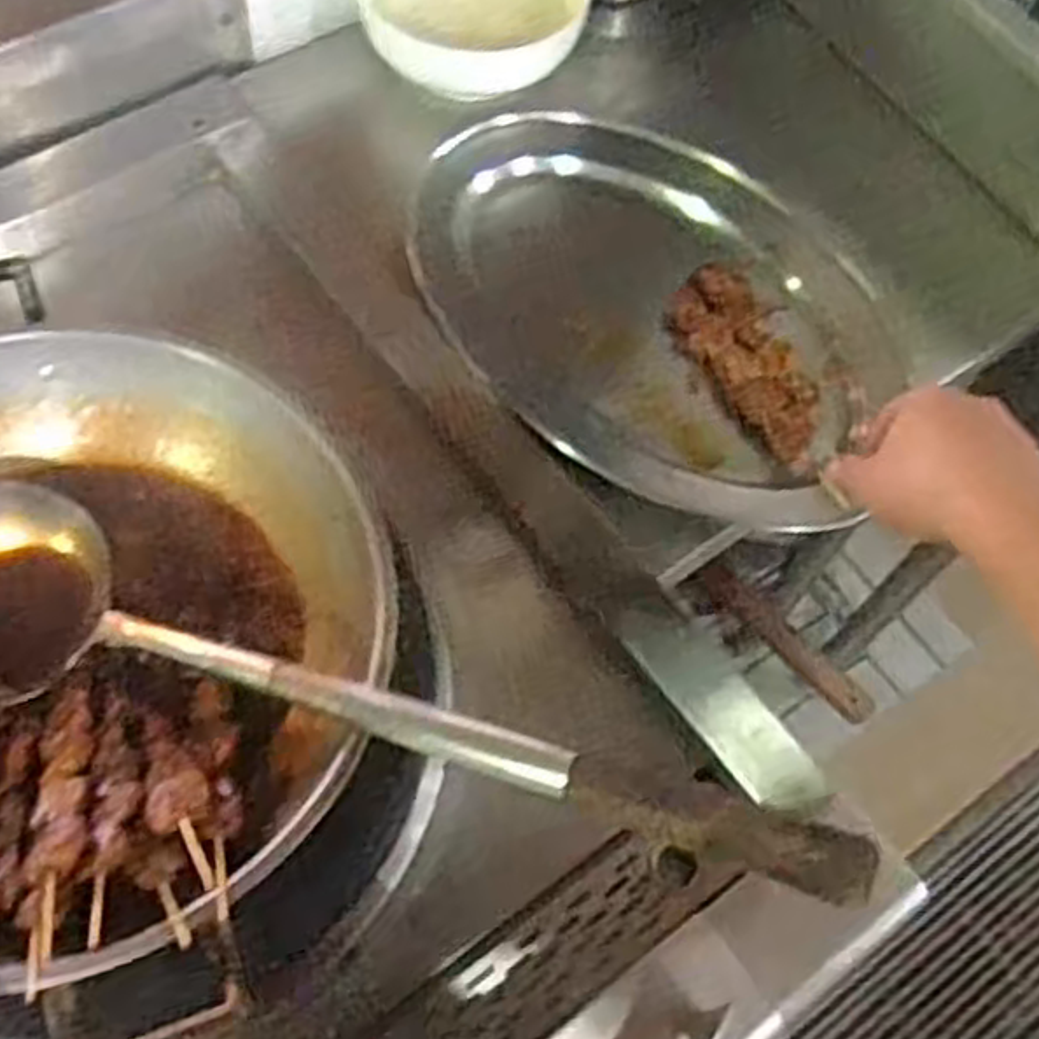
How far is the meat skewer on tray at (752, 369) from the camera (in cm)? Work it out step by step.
Edges: (677, 289), (812, 466)
True size ≈ 14.6 cm
Apparent size = √((812 - 677)² + (466 - 289)²) = 223 px
Focal length ≈ 1160 px
Depth = focal length · true size / apparent size = 1160 · 14.6 / 223 = 75.9 cm
